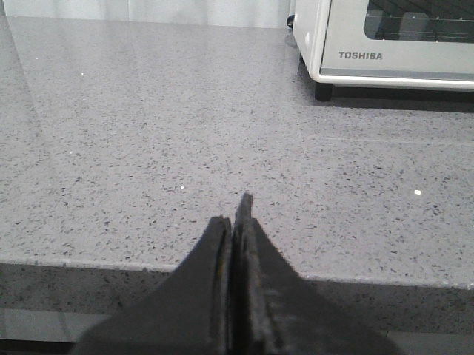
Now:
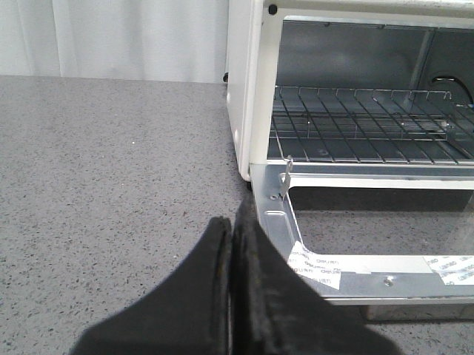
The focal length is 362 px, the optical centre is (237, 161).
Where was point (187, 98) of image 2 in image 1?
[250, 38]
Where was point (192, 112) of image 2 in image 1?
[255, 48]
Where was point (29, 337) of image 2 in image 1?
[110, 182]
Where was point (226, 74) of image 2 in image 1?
[290, 16]
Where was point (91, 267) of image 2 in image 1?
[165, 142]
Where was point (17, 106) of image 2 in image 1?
[91, 39]
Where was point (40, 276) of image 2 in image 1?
[118, 144]
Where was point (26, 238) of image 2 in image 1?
[103, 120]
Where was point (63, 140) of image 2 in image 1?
[133, 61]
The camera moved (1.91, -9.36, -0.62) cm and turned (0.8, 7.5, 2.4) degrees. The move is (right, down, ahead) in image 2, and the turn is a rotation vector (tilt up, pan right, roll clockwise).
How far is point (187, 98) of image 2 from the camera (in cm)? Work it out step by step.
In image 1: (250, 38)
Lens distortion: small
Corrected for the turn = (250, 38) rotated by (-0.8, -7.5, -2.4) degrees = (197, 44)
Disparity in y = 44 - 98 = -54 px
Pixels from centre = 44 - 161 = -117 px
Depth = (focal length * move down - pixels from centre * move ahead) / disparity = (362 * (-9.36) - (-117) * (-0.62)) / (-54) = (-3388.32 - 72.54) / (-54) = -3460.86 / (-54) = 64.1 cm
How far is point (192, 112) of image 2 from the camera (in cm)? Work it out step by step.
In image 1: (255, 48)
Lens distortion: small
Corrected for the turn = (255, 48) rotated by (-0.8, -7.5, -2.4) degrees = (203, 54)
Disparity in y = 54 - 112 = -58 px
Pixels from centre = 54 - 161 = -107 px
Depth = (focal length * move down - pixels from centre * move ahead) / disparity = (362 * (-9.36) - (-107) * (-0.62)) / (-58) = (-3388.32 - 66.34) / (-58) = -3454.66 / (-58) = 59.6 cm
